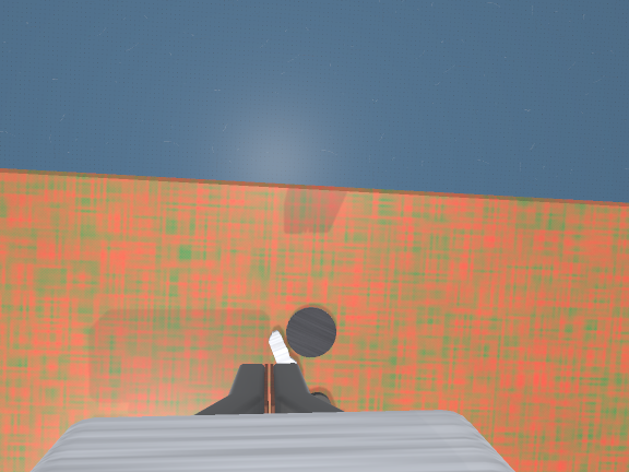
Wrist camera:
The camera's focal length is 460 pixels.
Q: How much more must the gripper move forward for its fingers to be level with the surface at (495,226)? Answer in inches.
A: 2.6 inches
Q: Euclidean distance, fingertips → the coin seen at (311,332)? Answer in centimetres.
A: 6.3 centimetres
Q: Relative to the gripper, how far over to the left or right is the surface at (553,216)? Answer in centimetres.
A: right by 13.3 centimetres
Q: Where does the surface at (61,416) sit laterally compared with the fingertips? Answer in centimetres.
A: left by 9.4 centimetres
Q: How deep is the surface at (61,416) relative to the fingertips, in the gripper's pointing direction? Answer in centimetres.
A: 5.9 centimetres
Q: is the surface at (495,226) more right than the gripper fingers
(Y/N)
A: Y
